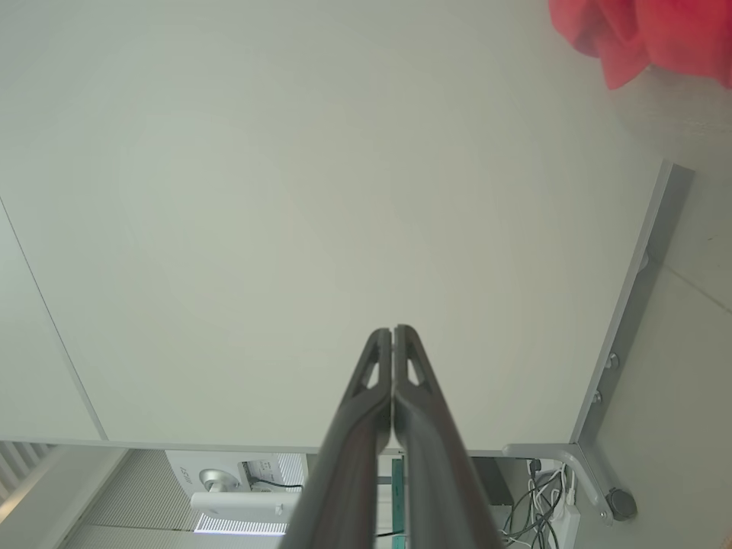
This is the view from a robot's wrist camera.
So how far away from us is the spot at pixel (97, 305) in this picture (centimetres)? 77.6 centimetres.
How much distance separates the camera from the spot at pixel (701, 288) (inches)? 23.5 inches.
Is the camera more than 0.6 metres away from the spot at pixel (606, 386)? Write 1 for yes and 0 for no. 1
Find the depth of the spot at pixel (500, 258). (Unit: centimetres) 69.8 centimetres.
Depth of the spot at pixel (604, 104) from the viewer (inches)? 23.1 inches.
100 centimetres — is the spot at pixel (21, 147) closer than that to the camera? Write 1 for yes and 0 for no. 1
